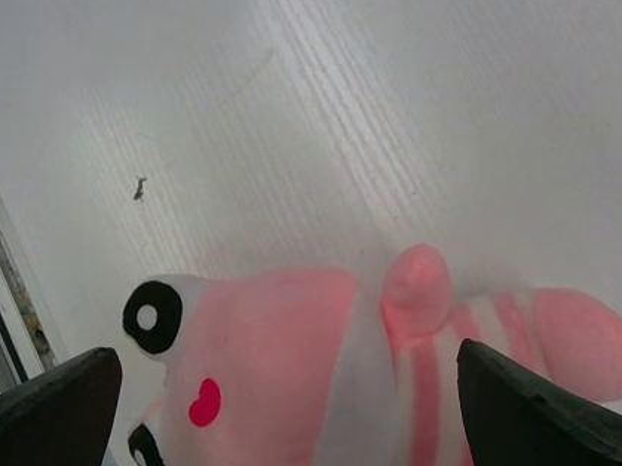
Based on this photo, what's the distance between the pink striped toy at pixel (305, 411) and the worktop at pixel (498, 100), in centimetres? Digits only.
17.7
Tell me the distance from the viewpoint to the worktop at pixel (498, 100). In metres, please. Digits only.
0.281
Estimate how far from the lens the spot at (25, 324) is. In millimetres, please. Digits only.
302
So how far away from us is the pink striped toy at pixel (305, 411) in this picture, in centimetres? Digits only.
18.5
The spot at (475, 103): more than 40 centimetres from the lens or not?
No.
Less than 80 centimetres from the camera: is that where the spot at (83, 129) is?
Yes.
